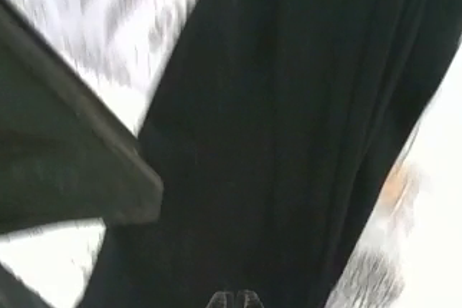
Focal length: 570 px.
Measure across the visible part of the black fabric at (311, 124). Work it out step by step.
Real size ~ 9.5 cm
Opposite edges: (174, 53), (390, 165)
Apparent size = sqrt((390 - 174)**2 + (165 - 53)**2) = 243 px
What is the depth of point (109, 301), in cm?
26.1
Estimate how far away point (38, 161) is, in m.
0.14
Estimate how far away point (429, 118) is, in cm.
19.0
